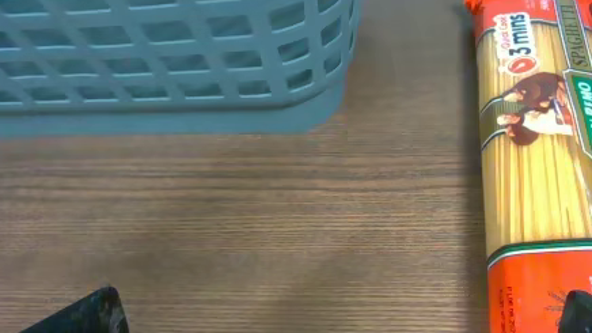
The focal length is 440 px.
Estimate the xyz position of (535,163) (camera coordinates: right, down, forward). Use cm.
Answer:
(12.4, -0.1, 21.6)

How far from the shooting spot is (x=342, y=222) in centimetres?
26.0

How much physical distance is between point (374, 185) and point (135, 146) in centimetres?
18.2

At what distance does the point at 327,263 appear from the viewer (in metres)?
0.245

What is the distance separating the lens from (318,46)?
0.250 meters

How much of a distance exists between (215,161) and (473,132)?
17.6 cm

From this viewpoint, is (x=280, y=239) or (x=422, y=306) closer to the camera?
(x=422, y=306)

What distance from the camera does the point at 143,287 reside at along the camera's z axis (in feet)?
0.852

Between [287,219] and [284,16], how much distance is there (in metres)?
0.117

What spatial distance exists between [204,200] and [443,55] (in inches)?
8.42

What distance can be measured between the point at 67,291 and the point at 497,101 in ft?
0.906

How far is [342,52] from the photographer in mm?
273

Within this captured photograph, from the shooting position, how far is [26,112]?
1.117ft

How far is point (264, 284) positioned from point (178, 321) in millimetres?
47

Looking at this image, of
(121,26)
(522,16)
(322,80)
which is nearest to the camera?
(121,26)

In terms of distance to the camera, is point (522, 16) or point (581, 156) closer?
point (581, 156)

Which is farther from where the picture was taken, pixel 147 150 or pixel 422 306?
pixel 147 150

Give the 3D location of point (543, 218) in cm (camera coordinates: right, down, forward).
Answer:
(11.6, 2.4, 19.5)

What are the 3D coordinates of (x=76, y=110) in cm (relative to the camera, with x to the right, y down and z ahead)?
(-15.6, -4.0, 33.2)

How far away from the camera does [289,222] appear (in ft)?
0.878

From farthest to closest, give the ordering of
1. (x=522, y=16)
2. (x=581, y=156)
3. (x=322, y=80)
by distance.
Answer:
1. (x=522, y=16)
2. (x=322, y=80)
3. (x=581, y=156)

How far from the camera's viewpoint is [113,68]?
282mm

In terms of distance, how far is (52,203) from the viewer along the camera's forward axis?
12.49 inches
